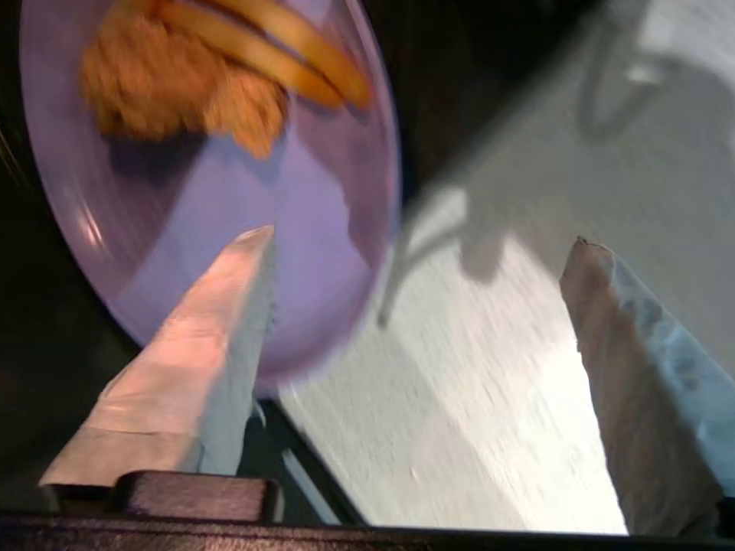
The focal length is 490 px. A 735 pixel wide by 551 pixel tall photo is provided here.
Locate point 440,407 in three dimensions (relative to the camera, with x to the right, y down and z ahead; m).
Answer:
(0.039, 0.071, 0.265)

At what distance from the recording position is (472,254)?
22.4 centimetres

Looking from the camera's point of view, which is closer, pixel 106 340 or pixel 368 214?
pixel 368 214

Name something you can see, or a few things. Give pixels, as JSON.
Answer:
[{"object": "plate", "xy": [204, 215]}]

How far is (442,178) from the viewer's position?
22.0 cm

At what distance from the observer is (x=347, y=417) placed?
0.309m

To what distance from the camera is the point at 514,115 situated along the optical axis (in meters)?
0.196

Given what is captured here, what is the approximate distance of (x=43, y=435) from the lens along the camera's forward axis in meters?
0.270

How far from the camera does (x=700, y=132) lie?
167mm

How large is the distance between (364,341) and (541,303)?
0.103m

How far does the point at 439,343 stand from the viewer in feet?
0.824

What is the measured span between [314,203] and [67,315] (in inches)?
8.78

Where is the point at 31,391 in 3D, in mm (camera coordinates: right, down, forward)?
(-191, 66, 279)

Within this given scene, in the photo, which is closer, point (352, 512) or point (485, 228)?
point (485, 228)

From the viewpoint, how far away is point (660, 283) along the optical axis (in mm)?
188

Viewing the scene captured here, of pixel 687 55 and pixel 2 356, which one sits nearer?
pixel 687 55

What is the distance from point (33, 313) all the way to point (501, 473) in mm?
288

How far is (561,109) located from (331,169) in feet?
0.304
